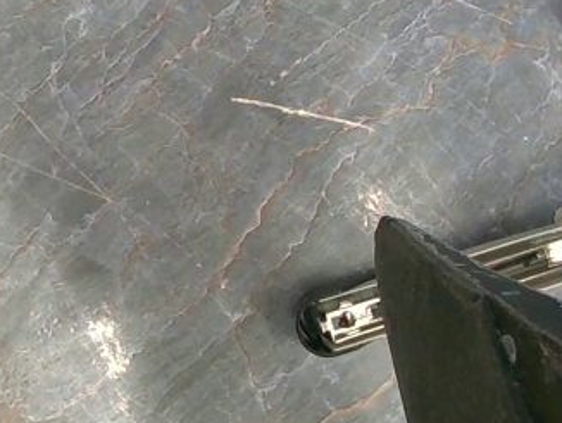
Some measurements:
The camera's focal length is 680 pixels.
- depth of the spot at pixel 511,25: 34.4 centimeters
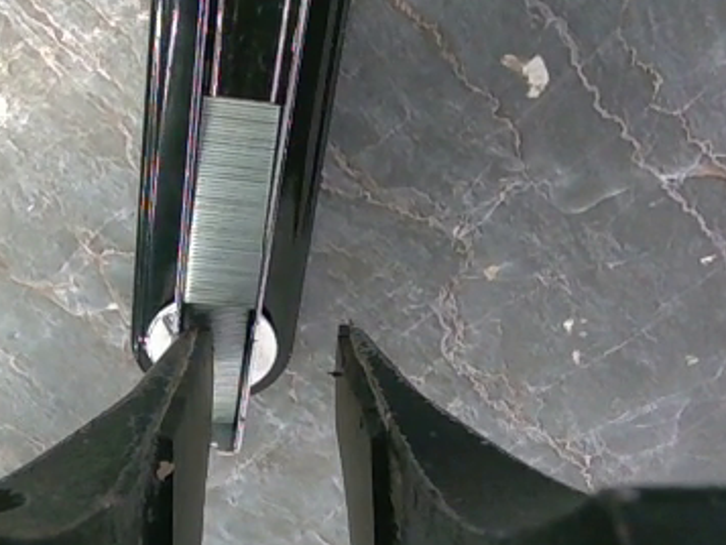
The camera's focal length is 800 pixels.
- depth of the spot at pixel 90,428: 9.6 centimeters
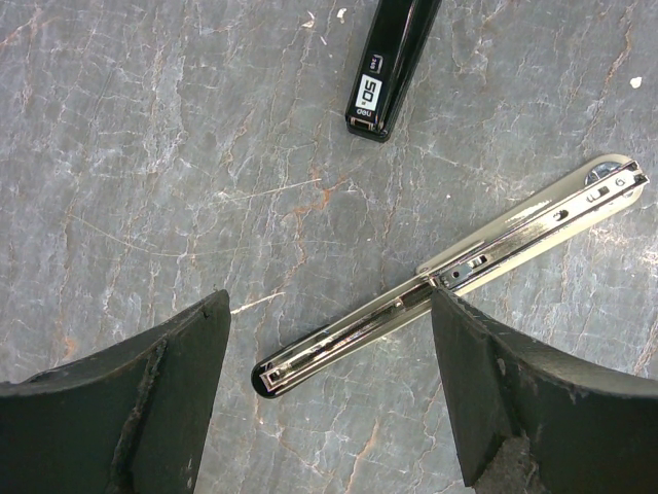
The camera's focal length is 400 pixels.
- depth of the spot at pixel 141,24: 32.8 centimeters
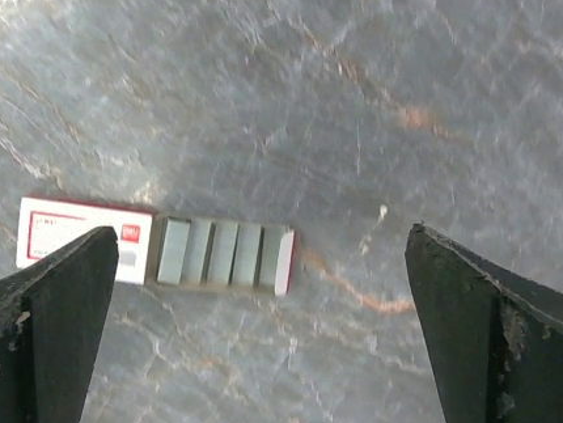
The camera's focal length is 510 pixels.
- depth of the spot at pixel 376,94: 28.2 centimeters
